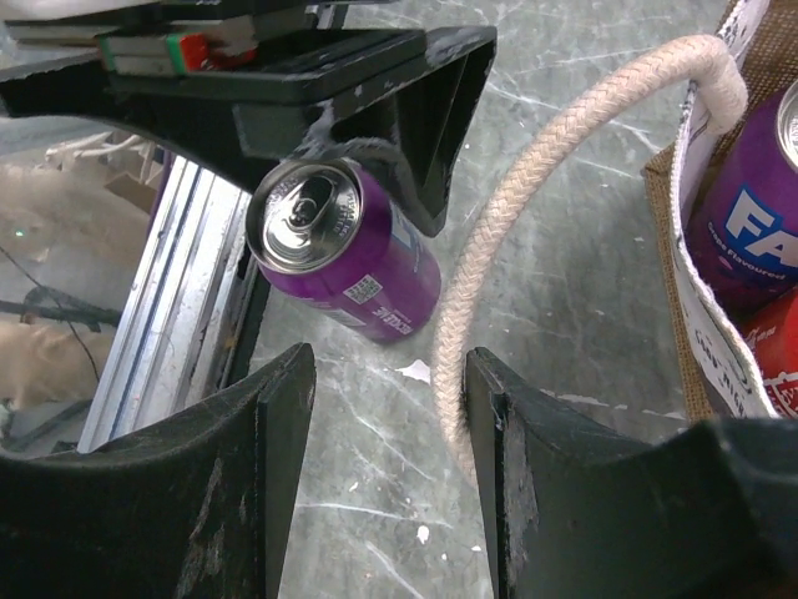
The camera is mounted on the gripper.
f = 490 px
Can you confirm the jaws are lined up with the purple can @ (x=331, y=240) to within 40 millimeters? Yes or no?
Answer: yes
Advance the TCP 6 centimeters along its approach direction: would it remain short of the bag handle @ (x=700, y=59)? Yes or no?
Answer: no
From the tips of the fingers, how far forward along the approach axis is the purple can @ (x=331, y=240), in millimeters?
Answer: 58 millimeters
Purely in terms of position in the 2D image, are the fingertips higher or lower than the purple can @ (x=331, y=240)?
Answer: lower
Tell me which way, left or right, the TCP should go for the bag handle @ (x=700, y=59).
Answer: right
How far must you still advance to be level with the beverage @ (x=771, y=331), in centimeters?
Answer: 1.3 centimeters
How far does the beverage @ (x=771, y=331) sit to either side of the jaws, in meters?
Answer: 0.125 meters right
